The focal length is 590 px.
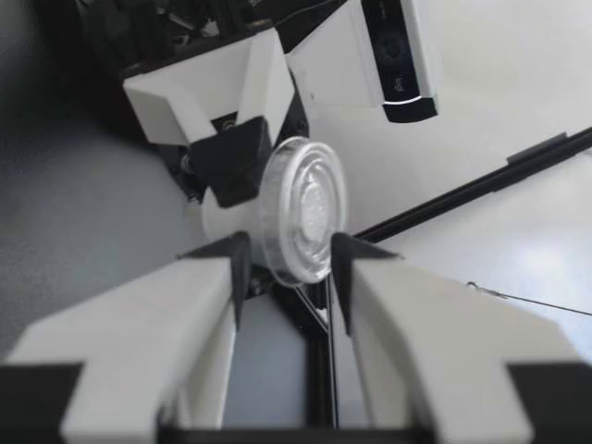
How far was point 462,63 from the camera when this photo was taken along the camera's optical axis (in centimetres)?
76.6

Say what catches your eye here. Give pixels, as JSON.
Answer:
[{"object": "round lid", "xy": [302, 211]}]

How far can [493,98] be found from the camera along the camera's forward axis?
2.488ft

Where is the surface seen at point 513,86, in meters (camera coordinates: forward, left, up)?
(0.752, -0.282, 0.185)

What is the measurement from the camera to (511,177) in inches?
28.81

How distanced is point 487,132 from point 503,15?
0.151 meters

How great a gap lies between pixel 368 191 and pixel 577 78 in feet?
0.968

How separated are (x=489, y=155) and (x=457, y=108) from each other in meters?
0.075

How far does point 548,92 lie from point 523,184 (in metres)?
0.123

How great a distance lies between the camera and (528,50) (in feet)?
2.453

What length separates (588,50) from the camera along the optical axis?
732 mm

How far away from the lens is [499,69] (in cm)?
75.6

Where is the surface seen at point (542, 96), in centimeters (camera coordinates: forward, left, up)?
(74.4, -31.5, 17.0)

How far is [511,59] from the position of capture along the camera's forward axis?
0.752 meters

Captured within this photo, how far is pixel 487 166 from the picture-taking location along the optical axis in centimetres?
75.9
